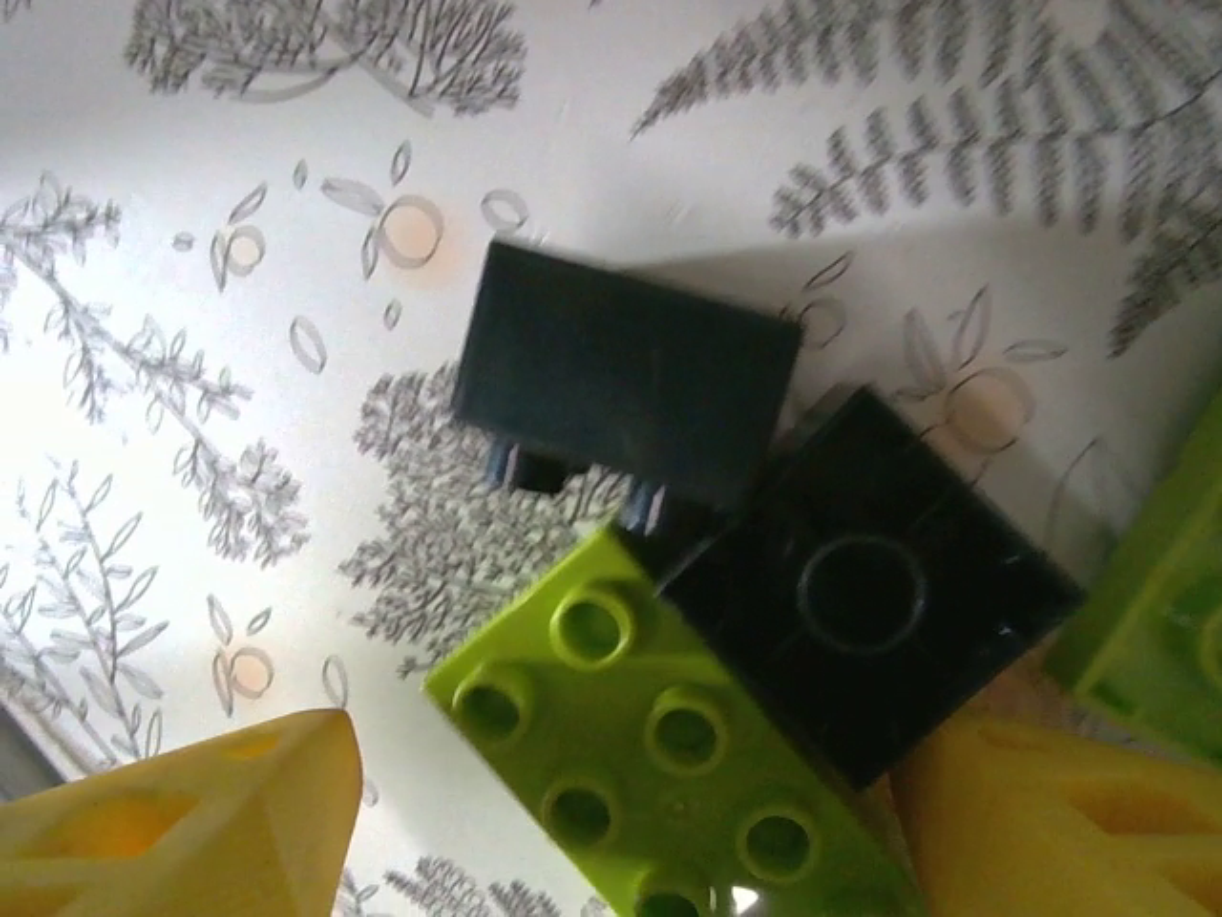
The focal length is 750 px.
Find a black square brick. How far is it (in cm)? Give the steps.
Pixel: (869, 602)
Opposite edges: (760, 700), (966, 485)
Size in the image = sqrt((966 - 760)**2 + (700 - 485)**2) = 298 px
Actual size ~ 3.2 cm
Depth = focal length * actual size / size in the image = 750 * 3.2 / 298 = 8.1 cm
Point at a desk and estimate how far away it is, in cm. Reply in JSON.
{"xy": [230, 383], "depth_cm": 11.0}
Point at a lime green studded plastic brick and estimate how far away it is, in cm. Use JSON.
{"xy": [659, 755], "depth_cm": 8.3}
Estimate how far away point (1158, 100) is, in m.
0.09
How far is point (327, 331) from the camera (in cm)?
10.7
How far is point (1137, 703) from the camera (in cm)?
8.7
